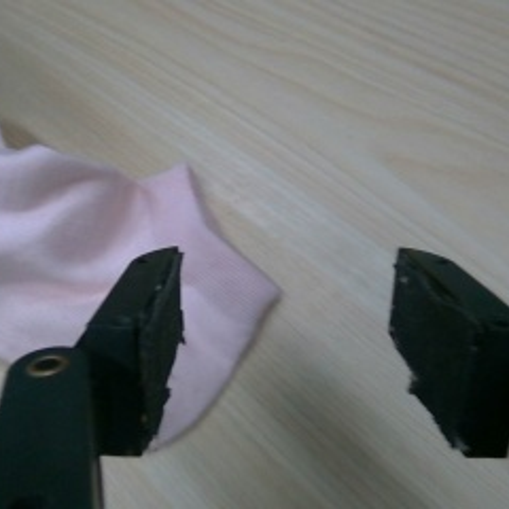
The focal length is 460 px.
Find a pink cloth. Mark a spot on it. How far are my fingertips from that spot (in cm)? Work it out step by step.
Where the fingertips would meet: at (283, 281), depth ≈ 11.2 cm
Pink cloth: at (3, 232), depth ≈ 15.7 cm
Ahead = object depth - fingertip depth = 15.7 - 11.2 = 4.5 cm
Right of the fingertips ≈ -9.2 cm
Down from the fingertips ≈ -1.4 cm
Distance = √(ahead² + right² + down²) = √(4.5² + (-9.2)² + (-1.4)²) = 10.3 cm
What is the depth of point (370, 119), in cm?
18.4
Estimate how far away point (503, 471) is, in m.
0.12
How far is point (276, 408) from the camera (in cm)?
13.5
